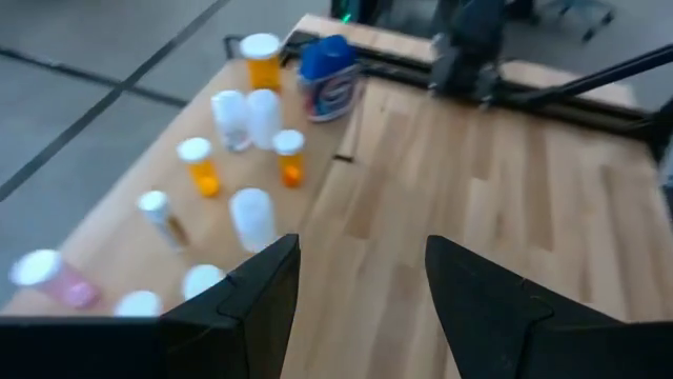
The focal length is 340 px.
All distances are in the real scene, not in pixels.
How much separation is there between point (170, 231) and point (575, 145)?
694mm

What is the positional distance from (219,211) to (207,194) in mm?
22

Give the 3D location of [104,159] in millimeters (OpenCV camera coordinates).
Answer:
(-1145, -161, 1652)

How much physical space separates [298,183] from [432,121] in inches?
15.45

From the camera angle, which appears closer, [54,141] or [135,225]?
[135,225]

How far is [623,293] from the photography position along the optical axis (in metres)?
0.46

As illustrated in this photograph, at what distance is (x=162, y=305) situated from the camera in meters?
0.28

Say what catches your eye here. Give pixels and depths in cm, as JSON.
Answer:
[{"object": "blue bottle", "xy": [327, 74], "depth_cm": 36.2}]

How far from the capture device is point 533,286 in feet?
0.24

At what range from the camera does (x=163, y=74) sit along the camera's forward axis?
2.07 meters

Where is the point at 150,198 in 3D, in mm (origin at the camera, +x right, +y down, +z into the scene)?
(-141, 5, 255)

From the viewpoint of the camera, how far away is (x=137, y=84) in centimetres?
199.8

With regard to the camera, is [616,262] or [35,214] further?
[35,214]

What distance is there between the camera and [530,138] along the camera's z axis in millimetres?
640

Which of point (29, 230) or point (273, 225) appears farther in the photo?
point (29, 230)

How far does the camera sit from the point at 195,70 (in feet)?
6.93

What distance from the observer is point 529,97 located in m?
0.66

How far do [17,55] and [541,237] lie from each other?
2.94m
